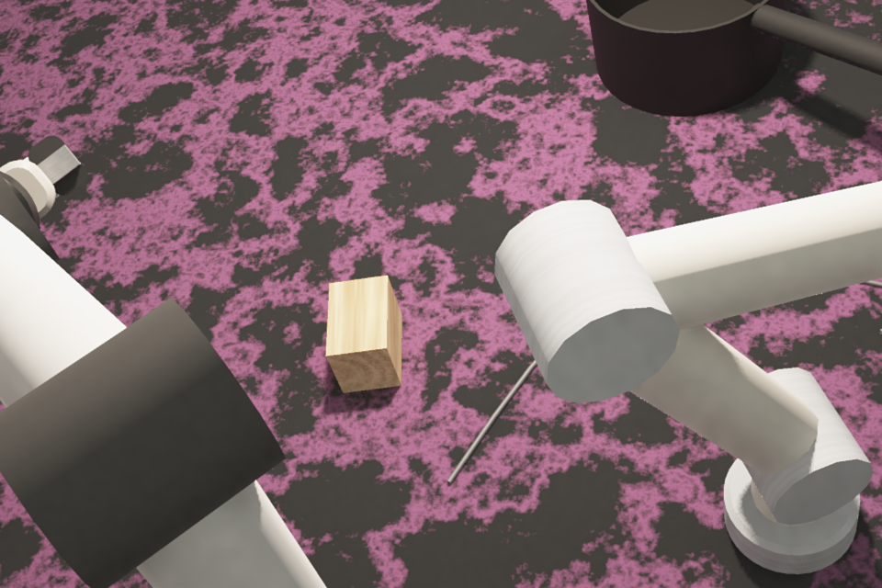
When the surface at (859, 475) and the surface at (423, 230) are compared by distance to the camera, the closer is the surface at (859, 475).
Between the block at (364, 334) and the surface at (270, 96), the one lying at greater depth is the surface at (270, 96).
From the viewpoint of this photo, the surface at (388, 295) is 0.92 metres away.
